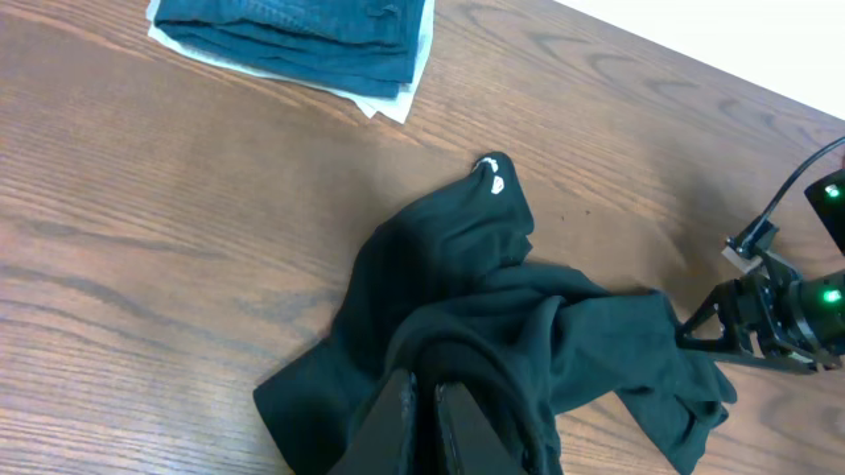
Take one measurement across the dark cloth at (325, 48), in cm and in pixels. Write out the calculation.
Real size: about 21.8 cm
Edge pixels: (197, 48), (416, 48)
Size in pixels = 416 - 197 = 219 px
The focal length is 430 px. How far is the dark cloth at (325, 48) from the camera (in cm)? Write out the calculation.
Depth = focal length * real size / size in pixels = 430 * 21.8 / 219 = 42.8 cm
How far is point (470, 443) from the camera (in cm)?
6.3
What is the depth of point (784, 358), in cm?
37.6
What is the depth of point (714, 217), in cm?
57.9
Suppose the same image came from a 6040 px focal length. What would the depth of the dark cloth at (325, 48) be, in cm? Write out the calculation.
Depth = focal length * real size / size in pixels = 6040 * 21.8 / 219 = 601.2 cm
